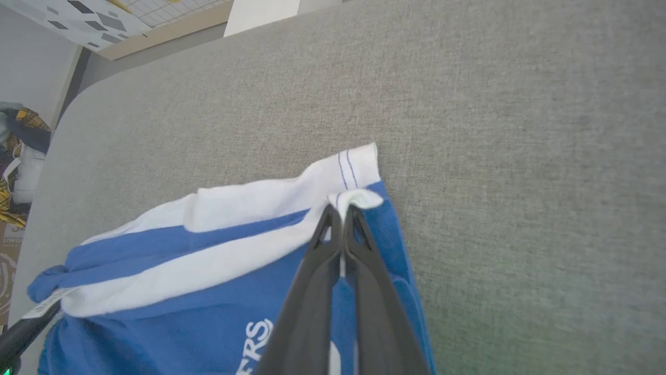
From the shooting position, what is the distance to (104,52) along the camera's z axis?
1.200m

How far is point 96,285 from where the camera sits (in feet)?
0.562

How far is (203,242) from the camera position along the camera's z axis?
0.159 metres

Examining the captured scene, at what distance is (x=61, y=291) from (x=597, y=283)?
31.3 centimetres

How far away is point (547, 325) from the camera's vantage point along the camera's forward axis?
0.090m

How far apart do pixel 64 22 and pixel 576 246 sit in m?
1.636

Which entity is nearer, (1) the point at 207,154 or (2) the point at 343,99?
(2) the point at 343,99

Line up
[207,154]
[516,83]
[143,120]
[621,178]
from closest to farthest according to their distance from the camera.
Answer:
[621,178]
[516,83]
[207,154]
[143,120]

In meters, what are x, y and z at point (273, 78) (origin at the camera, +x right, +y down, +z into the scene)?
(-0.043, -0.079, 0.189)

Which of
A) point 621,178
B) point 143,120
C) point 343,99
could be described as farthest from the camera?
point 143,120

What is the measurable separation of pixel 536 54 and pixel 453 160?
62mm

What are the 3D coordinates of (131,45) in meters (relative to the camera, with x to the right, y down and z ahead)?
(-0.893, -0.626, 1.101)

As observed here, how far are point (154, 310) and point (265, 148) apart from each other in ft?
0.382

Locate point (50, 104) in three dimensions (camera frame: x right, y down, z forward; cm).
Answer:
(-157.8, -45.8, 135.4)

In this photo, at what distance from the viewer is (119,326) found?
154 mm

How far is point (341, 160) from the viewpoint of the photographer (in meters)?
0.134

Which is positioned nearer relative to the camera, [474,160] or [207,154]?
[474,160]

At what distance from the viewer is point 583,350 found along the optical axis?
0.275ft

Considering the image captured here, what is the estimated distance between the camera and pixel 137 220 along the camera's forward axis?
194 millimetres

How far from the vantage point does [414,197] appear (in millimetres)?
121

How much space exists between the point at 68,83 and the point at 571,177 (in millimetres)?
2180

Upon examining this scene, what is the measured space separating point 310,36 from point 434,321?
19.3cm

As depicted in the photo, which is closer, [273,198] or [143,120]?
[273,198]
